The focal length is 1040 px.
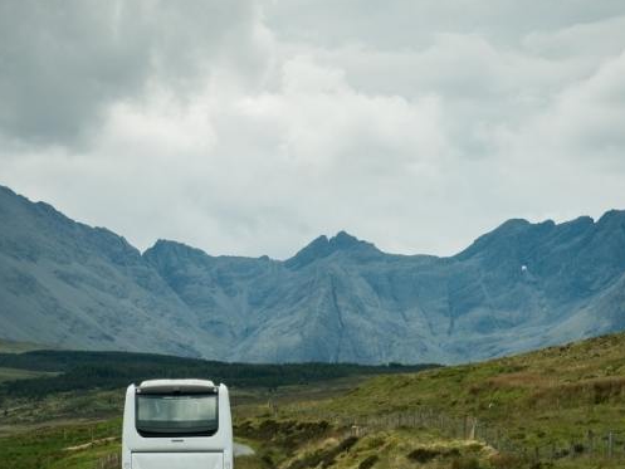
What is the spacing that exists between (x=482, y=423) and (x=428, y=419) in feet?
18.0

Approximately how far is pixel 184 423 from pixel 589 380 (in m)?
51.5

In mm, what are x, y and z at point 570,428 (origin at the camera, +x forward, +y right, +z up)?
(59943, 14559, -10969)

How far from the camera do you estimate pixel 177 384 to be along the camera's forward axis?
115ft

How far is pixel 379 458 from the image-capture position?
171 feet

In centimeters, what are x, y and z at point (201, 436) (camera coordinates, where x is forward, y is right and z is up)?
(3413, -364, -665)

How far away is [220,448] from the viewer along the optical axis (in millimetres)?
34190

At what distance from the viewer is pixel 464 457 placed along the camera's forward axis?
140 ft

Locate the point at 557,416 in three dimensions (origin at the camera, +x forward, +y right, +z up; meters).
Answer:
(68.97, 15.94, -11.89)

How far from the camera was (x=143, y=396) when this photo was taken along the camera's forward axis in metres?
34.6

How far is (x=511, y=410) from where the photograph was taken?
3150 inches

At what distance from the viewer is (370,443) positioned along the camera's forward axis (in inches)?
2264

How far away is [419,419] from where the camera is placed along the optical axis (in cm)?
7863

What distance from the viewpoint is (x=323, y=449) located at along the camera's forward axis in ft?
220
